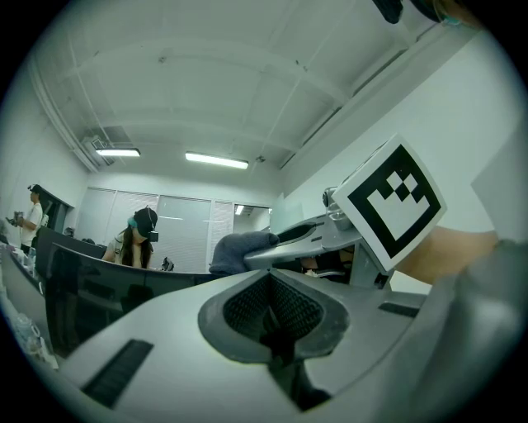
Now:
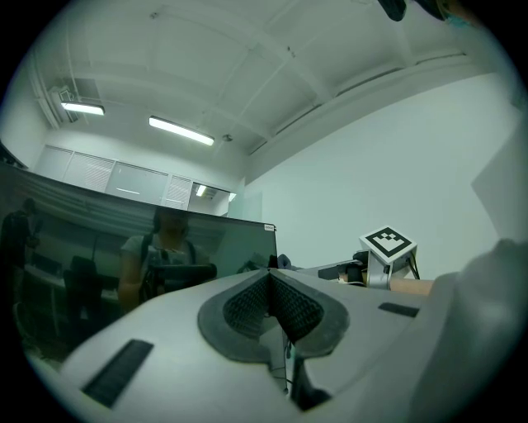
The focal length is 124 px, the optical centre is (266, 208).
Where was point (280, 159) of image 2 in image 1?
[313, 169]
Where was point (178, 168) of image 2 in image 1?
[219, 194]
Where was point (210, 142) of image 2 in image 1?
[245, 166]
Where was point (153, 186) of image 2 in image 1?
[199, 212]
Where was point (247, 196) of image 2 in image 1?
[287, 209]
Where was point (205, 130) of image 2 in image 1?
[238, 156]
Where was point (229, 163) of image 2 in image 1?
[264, 180]
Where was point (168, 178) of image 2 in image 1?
[212, 204]
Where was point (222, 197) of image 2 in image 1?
[260, 212]
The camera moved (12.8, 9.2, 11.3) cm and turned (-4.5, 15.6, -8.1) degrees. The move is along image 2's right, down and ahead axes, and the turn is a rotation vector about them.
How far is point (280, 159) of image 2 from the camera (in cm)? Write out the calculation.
Same point in image 1: (313, 169)
Lens distortion: small
Corrected for the turn = (313, 169) rotated by (4.5, -15.6, 8.1) degrees = (283, 166)
Parallax in y = 166 - 159 = 7 px, too small to triangulate
Estimated depth ≈ 249.2 cm
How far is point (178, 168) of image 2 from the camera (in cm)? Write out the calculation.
Same point in image 1: (219, 194)
Lens distortion: too large to triangulate
Estimated depth ≈ 221.5 cm
